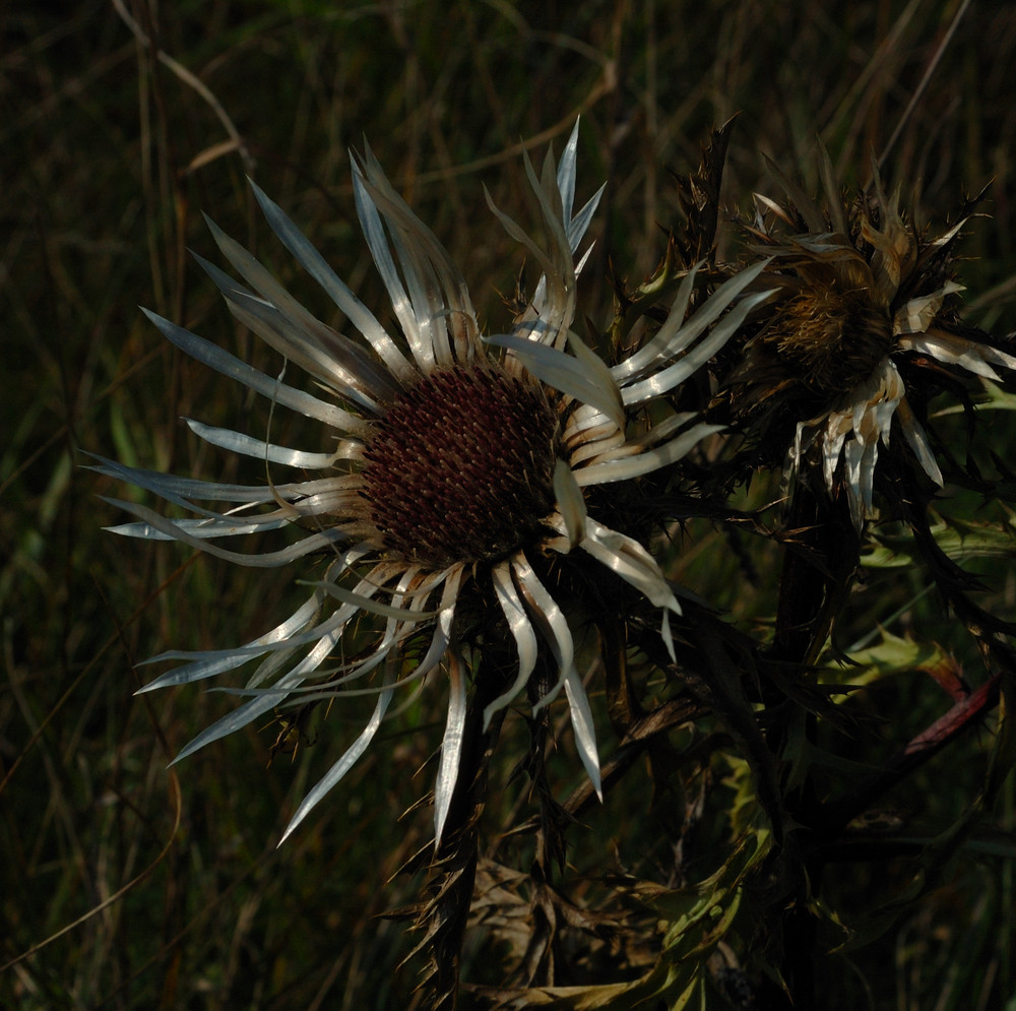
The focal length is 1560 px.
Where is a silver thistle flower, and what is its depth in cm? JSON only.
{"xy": [429, 464], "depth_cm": 20.0}
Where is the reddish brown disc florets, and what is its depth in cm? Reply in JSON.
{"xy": [462, 466], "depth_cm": 19.7}
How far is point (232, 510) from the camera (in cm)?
20.5
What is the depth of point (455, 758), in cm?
18.2
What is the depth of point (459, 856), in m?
0.18
